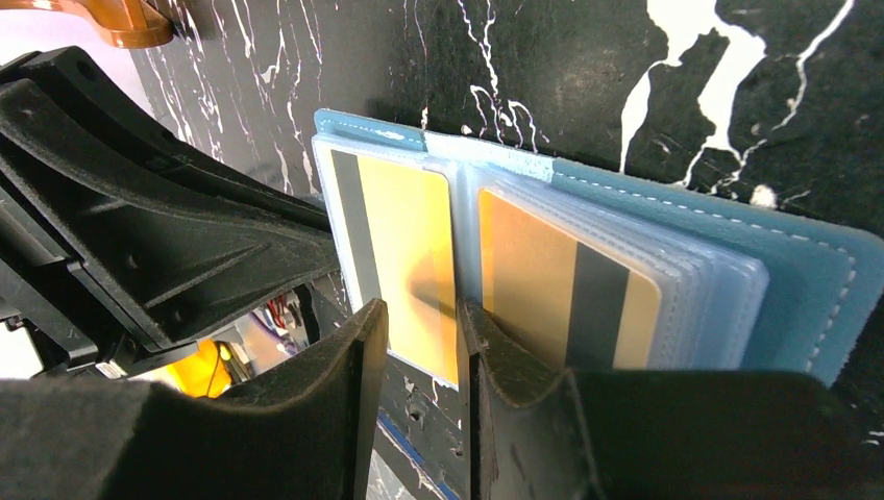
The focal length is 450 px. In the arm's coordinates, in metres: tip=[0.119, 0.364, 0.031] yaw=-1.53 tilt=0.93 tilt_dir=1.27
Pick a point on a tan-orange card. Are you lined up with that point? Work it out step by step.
Tan-orange card: pixel (407, 219)
Going straight down, the gripper lands at: (443, 295)
Offset right in the image ≈ -0.014 m
Offset up in the image ≈ 0.026 m
Image right, in the arm's axes = (cos(yaw), sin(yaw)) = (cos(-1.53), sin(-1.53)) = (0.041, -0.999)
Image up, in the arm's axes = (-sin(yaw), cos(yaw)) = (0.999, 0.041)
Move = offset right × image right + offset up × image up = -0.014 × (0.041, -0.999) + 0.026 × (0.999, 0.041) = (0.025, 0.015) m
New position = tip + move = (0.119, 0.364) + (0.025, 0.015) = (0.144, 0.379) m
Length of the move = √(0.025² + 0.015²) = 0.029 m
Lined up (within 0.02 m)? 0.029 ≥ 0.02, so no
